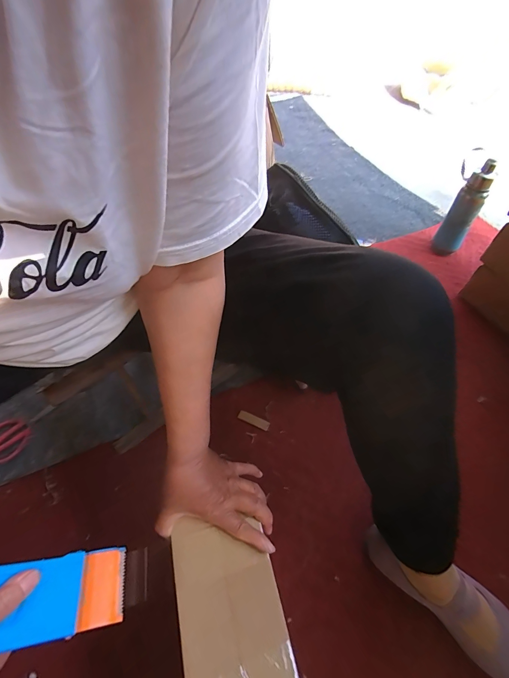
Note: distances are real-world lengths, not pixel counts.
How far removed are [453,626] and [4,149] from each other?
2.141 ft

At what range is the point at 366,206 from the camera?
3.578 feet

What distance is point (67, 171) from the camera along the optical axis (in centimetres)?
14.8

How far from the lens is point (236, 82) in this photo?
0.517 feet

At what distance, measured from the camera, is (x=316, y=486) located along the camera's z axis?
0.56 metres

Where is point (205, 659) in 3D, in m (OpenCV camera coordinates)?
(-0.047, 0.303, 0.295)

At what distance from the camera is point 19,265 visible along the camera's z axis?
0.585ft

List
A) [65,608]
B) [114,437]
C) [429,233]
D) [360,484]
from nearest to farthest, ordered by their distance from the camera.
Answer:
[65,608]
[360,484]
[114,437]
[429,233]

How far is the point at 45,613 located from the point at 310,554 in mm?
381

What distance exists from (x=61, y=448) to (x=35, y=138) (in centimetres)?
62.3

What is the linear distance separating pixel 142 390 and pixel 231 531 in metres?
0.37

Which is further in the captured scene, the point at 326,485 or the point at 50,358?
the point at 326,485

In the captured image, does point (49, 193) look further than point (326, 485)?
No

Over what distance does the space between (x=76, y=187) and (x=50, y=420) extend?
0.63 m

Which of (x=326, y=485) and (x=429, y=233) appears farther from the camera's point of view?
(x=429, y=233)

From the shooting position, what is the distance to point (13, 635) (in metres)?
0.25

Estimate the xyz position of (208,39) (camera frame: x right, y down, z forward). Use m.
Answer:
(-0.020, -0.129, 0.133)

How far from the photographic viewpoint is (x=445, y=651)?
1.344 feet

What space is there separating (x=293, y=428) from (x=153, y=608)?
356mm

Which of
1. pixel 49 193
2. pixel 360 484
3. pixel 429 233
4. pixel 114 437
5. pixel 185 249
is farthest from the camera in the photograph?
pixel 429 233

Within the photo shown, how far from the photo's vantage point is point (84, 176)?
152 mm

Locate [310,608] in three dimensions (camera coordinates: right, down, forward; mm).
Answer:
(84, 404, 465)

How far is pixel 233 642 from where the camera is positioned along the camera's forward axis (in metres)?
0.31
